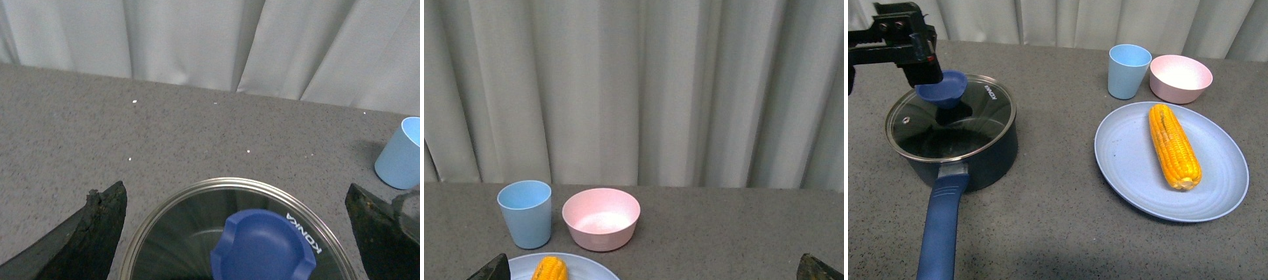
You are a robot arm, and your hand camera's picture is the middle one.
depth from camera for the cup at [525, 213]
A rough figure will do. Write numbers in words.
Four hundred eighty-three millimetres.
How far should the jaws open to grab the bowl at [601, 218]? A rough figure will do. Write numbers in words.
One hundred twelve millimetres.
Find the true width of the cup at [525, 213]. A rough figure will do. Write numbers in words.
Sixty-eight millimetres.
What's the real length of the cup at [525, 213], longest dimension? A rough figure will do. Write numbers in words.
One hundred three millimetres.
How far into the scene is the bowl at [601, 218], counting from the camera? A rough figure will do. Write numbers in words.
Five hundred eighty-four millimetres.
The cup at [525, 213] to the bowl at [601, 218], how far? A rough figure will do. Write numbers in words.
One hundred forty-three millimetres.
